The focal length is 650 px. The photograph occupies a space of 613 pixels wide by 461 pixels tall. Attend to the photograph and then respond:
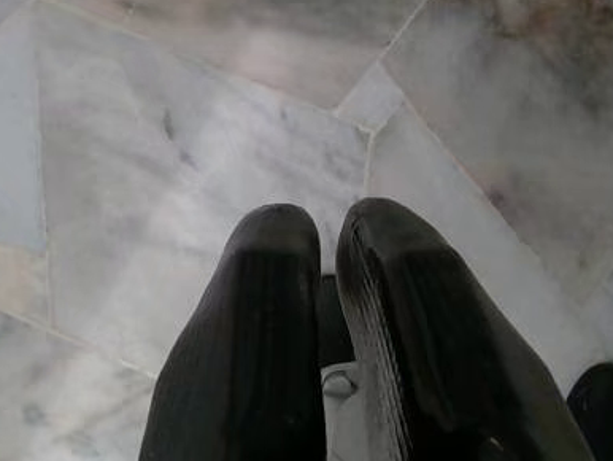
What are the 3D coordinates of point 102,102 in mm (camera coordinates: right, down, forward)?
(-219, -136, 674)

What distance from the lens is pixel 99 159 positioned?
67.5 centimetres

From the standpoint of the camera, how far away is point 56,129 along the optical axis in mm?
674

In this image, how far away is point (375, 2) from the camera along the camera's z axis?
26.66 inches

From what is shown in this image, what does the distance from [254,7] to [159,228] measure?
25.6 cm

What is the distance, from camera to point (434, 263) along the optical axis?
76mm

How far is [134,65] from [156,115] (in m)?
0.06

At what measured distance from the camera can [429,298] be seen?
69 millimetres

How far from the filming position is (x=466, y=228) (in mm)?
680

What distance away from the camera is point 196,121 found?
26.58 inches

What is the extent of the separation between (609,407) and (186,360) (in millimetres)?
687

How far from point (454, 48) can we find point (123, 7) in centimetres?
35.9

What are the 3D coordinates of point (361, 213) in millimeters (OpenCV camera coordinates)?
(8, -2, 96)

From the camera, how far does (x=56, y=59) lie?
674mm

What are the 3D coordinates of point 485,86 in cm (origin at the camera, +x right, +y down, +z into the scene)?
(18.8, -15.1, 68.0)

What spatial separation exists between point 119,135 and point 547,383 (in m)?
0.66

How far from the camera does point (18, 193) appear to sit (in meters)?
0.68

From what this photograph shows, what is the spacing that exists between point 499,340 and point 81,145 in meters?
0.67
